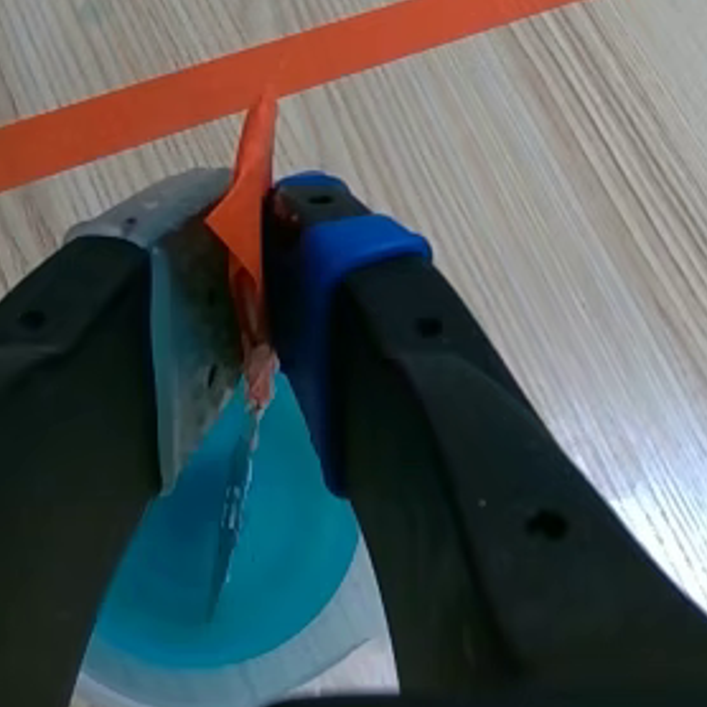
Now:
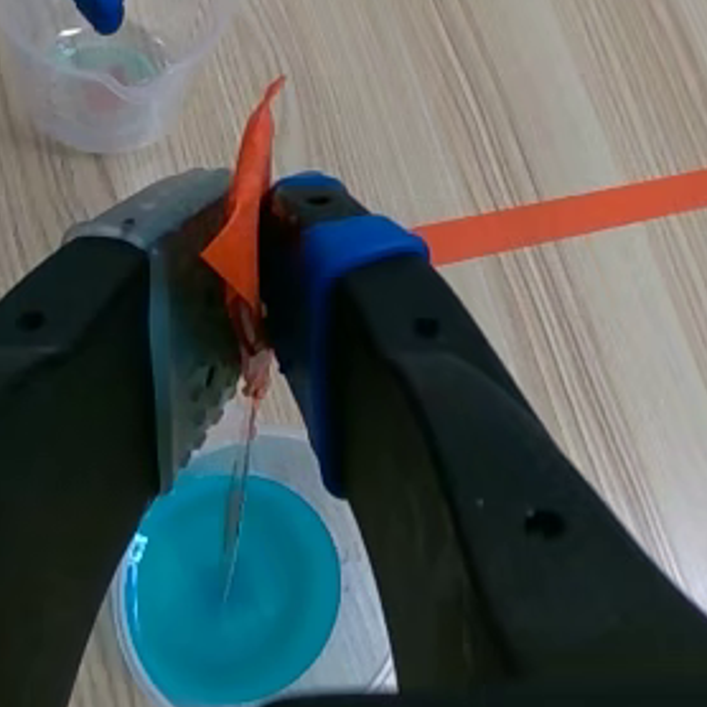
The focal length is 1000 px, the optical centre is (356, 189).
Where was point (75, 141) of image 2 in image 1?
out of view
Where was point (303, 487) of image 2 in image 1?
hidden
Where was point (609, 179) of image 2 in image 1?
out of view
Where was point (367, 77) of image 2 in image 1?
out of view
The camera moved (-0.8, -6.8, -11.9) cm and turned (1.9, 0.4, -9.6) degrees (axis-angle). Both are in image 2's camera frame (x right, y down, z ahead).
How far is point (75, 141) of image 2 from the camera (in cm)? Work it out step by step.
In image 1: out of view, so can't triangulate
Depth ≈ 42.0 cm
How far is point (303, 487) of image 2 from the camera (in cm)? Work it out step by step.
In image 1: hidden, so can't triangulate
Depth ≈ 40.8 cm
